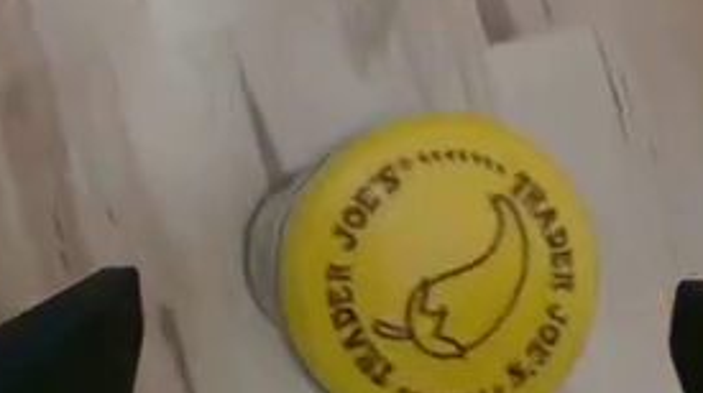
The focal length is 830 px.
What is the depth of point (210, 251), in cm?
22.4
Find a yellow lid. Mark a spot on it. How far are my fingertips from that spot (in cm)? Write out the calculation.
Where the fingertips would meet: at (413, 310), depth ≈ 10.9 cm
Yellow lid: at (440, 243), depth ≈ 12.1 cm
Ahead = object depth − fingertip depth = 12.1 − 10.9 = 1.2 cm
Right of the fingertips ≈ 0.5 cm
Down from the fingertips ≈ -0.8 cm
Distance = √(ahead² + right² + down²) = √(1.2² + 0.5² + (-0.8)²) = 1.5 cm
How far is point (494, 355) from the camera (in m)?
0.121
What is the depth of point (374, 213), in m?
0.120
